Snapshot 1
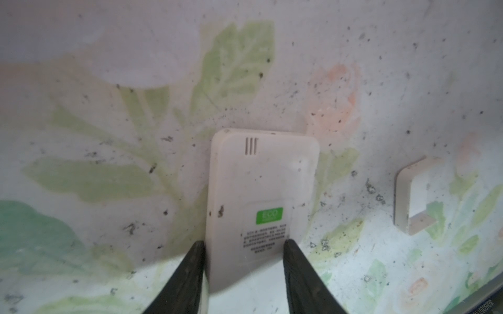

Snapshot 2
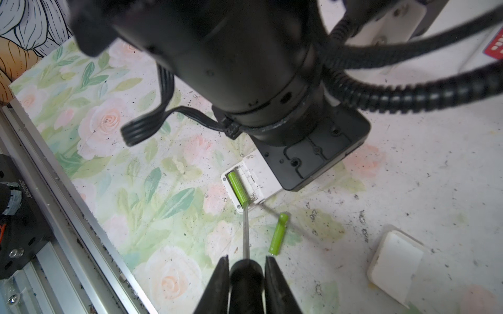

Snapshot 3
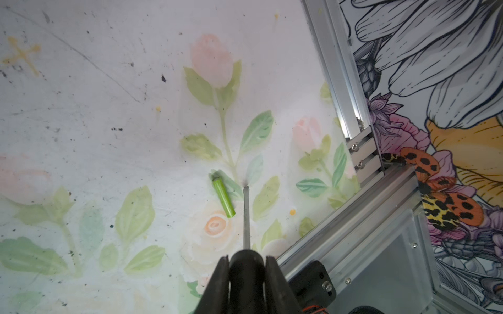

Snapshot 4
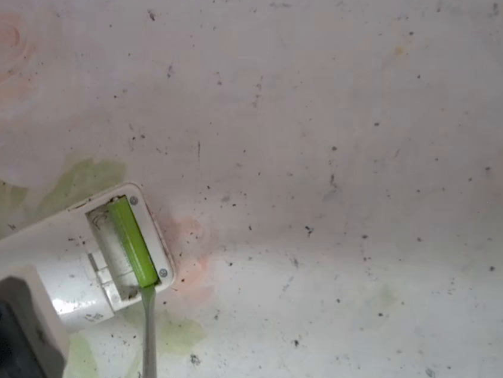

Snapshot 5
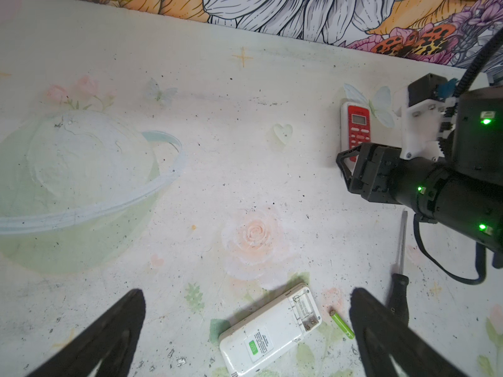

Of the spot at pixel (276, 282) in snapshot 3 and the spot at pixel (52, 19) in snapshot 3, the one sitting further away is the spot at pixel (52, 19) in snapshot 3.
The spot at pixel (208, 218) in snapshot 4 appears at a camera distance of 21.1 centimeters.
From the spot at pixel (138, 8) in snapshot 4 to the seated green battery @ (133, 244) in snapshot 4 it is 12.3 centimeters.
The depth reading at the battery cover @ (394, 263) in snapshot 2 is 17.6 centimeters.
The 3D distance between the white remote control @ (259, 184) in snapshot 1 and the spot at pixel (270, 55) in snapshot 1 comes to 5.9 centimeters.
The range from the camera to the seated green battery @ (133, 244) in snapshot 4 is 18.5 centimeters.
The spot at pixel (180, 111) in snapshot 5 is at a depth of 31.0 centimeters.
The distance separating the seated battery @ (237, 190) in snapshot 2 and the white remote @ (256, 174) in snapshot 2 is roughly 2.7 centimeters.
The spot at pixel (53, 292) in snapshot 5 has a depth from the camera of 24.6 centimeters.
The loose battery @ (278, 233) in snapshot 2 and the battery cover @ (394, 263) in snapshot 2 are 11.7 centimeters apart.
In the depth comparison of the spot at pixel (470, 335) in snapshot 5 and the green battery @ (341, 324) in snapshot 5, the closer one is the green battery @ (341, 324) in snapshot 5.
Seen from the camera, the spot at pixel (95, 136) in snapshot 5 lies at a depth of 27.9 centimeters.
